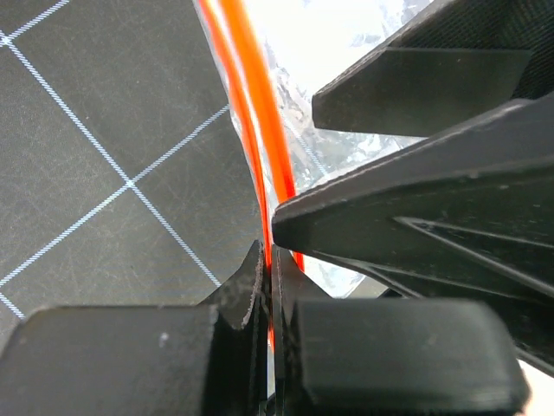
**Question:** Need depth of the surface at (139, 113) from the camera. [meters] No need to be exact.
**Answer:** about 0.22 metres

**Question:** From where this photo was taken, how far away is the surface at (28, 282) (meters)? No need to be exact.
**Answer:** about 0.21 metres

**Question:** Is the surface at (294, 70) further back in the scene than the surface at (525, 270)? (Y/N)
**Answer:** Y

**Question:** Report the point-to-point distance between the surface at (16, 235) and the surface at (315, 157). [meters] No need to be exact.
**Answer:** about 0.20 metres

**Question:** I want to know how far the surface at (384, 207) is from the surface at (525, 270). [meters] No need to be exact.
**Answer:** about 0.03 metres

**Question:** depth of the surface at (16, 235)
[meters] No need to be exact.
**Answer:** about 0.21 metres

**Question:** Which sits closer to the camera, the surface at (315, 157) or the surface at (384, 207), in this frame?
**Answer:** the surface at (384, 207)

